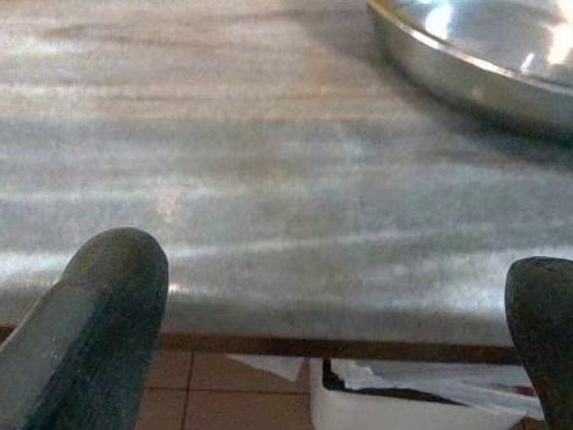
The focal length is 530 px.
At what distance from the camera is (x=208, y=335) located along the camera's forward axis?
0.122 meters

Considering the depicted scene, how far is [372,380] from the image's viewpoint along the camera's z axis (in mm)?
586

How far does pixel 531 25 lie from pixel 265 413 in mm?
751

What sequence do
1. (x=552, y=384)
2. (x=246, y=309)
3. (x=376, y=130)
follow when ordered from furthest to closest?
(x=376, y=130), (x=246, y=309), (x=552, y=384)

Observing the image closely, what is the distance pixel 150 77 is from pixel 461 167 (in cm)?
10.3

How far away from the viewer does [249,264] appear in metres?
0.125

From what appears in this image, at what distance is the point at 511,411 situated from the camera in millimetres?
637

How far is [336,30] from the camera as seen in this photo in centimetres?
20.5

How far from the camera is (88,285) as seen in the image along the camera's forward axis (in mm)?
75

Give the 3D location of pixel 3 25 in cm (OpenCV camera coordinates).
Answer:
(-10.0, -6.7, 19.1)

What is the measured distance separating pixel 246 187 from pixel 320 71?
0.064 metres

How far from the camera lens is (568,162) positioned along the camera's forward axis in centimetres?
15.9

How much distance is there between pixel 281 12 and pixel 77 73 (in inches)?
3.28

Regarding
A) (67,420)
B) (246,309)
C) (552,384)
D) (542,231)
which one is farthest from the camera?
(542,231)

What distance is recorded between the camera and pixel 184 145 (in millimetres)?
153

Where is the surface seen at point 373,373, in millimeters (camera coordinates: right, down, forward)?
(99, 178, 588)

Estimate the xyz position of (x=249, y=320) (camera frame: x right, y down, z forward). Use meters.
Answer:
(-0.008, 0.024, 0.119)

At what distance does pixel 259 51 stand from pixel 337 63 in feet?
0.093

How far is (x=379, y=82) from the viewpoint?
18.2cm

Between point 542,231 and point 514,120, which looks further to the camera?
point 514,120

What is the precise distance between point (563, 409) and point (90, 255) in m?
0.077

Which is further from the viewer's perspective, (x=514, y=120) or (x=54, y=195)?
(x=514, y=120)

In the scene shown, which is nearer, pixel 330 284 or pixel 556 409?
pixel 556 409
